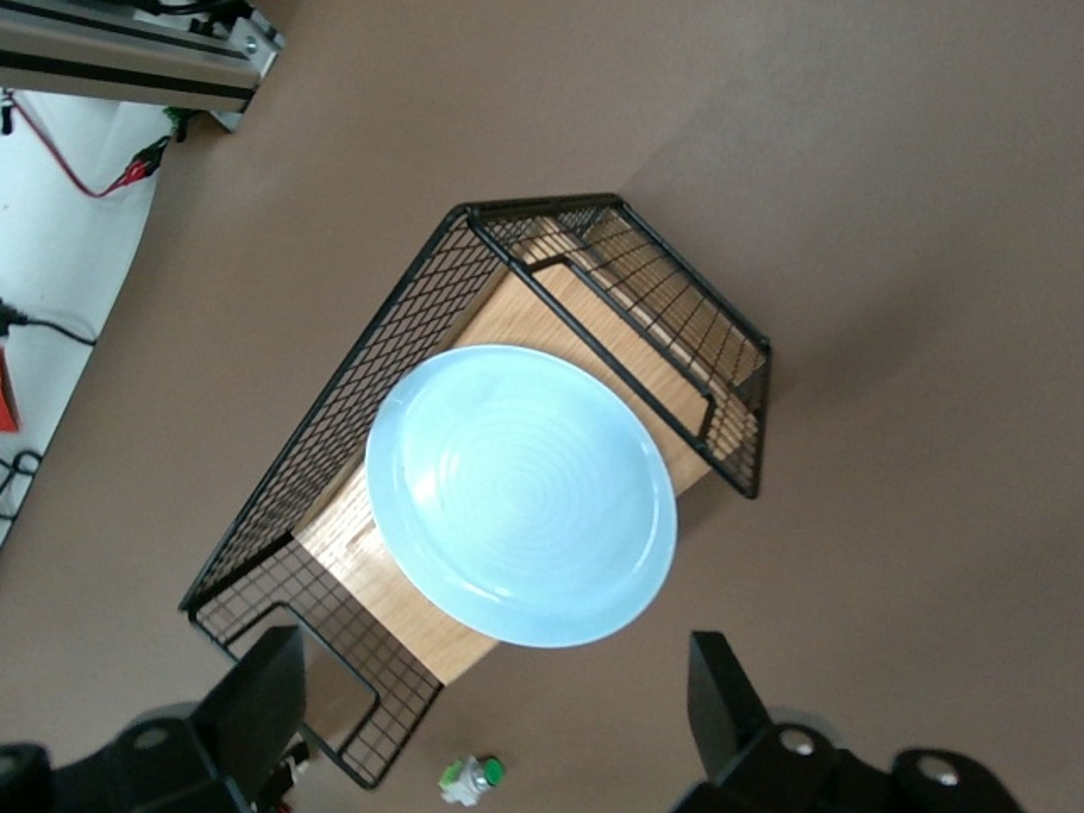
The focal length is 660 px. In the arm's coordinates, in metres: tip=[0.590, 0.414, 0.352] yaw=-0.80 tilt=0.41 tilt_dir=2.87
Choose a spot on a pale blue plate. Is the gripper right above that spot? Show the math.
Pale blue plate: pixel (520, 492)
Going straight down, the gripper lands at: (636, 440)
Gap right in the image ≈ -0.059 m
Gap up in the image ≈ -0.036 m
Image right, in the arm's axes = (cos(yaw), sin(yaw)) = (cos(-0.80), sin(-0.80)) = (0.697, -0.717)
Image up, in the arm's axes = (-sin(yaw), cos(yaw)) = (0.717, 0.697)
Move = gap right * image right + gap up * image up = -0.059 * (0.697, -0.717) + (-0.036) * (0.717, 0.697) = (-0.067, 0.017) m
Target = tip + move = (0.590, 0.414) + (-0.067, 0.017) = (0.523, 0.431) m
Length of the move = sqrt((-0.067)^2 + 0.017^2) = 0.069 m
Lined up (within 0.02 m)? 0.069 >= 0.02, so no
